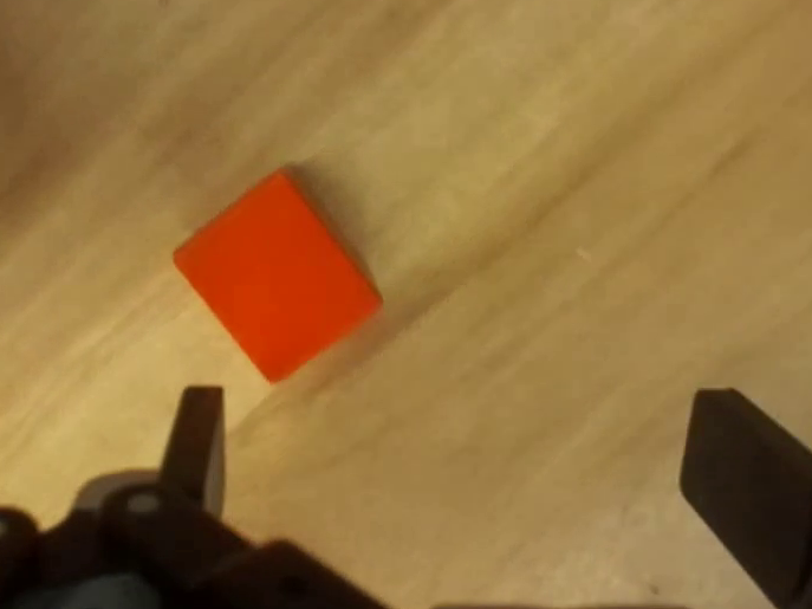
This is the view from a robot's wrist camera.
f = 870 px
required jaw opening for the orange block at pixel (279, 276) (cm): 2.8
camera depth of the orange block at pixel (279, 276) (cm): 16.6
